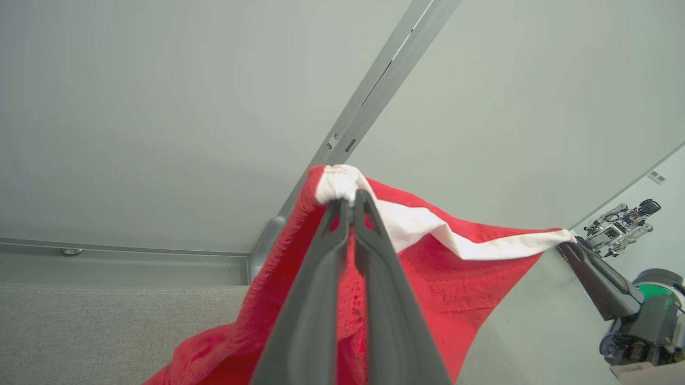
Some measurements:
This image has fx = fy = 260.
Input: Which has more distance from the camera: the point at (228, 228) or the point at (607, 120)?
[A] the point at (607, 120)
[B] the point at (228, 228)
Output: A
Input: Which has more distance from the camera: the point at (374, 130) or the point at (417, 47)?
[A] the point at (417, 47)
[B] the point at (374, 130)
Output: B
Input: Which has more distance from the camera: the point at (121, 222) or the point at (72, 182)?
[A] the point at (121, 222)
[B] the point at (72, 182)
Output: A
